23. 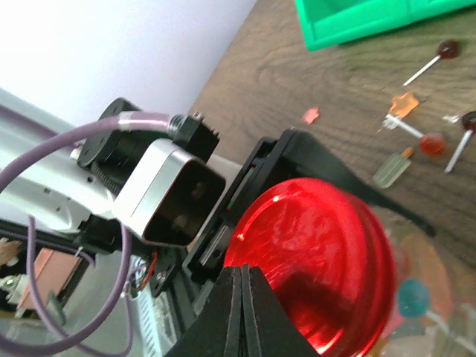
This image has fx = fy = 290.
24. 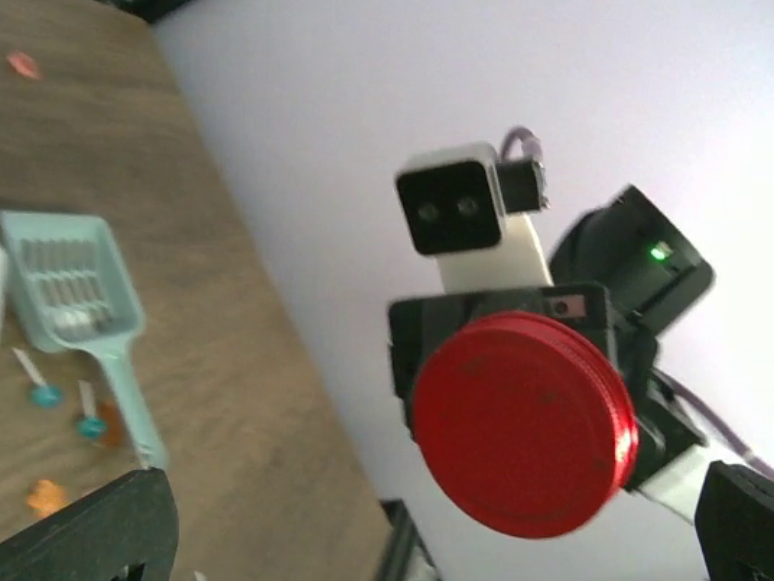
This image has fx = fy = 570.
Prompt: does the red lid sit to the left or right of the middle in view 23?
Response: right

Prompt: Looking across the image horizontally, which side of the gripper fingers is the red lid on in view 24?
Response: right

